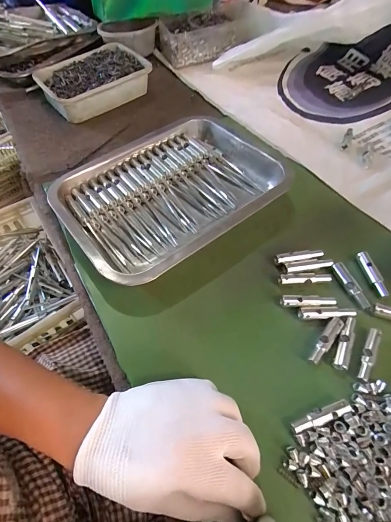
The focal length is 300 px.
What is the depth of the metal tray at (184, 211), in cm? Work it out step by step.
Endpoints: (92, 263), (263, 151)
Physical size ≈ 25.5 cm
Size in the image = √((263 − 92)² + (263 − 151)²) = 204 px
Distance from the camera = focal length × physical size ÷ size in the image = 300 × 25.5 ÷ 204 = 37.5 cm
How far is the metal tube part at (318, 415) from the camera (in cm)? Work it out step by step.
Endpoints: (292, 430), (350, 404)
Physical size ≈ 5.2 cm
Size in the image = √((350 − 292)² + (430 − 404)²) = 64 px
Distance from the camera = focal length × physical size ÷ size in the image = 300 × 5.2 ÷ 64 = 24.4 cm
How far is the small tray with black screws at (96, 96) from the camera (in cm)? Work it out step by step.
Endpoints: (47, 100), (150, 61)
Physical size ≈ 19.2 cm
Size in the image = √((150 − 47)² + (100 − 61)²) = 110 px
Distance from the camera = focal length × physical size ÷ size in the image = 300 × 19.2 ÷ 110 = 52.4 cm
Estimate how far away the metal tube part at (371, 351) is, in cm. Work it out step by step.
Endpoints: (375, 328), (363, 382)
Physical size ≈ 4.9 cm
Size in the image = √((375 − 363)² + (382 − 328)²) = 55 px
Distance from the camera = focal length × physical size ÷ size in the image = 300 × 4.9 ÷ 55 = 26.7 cm
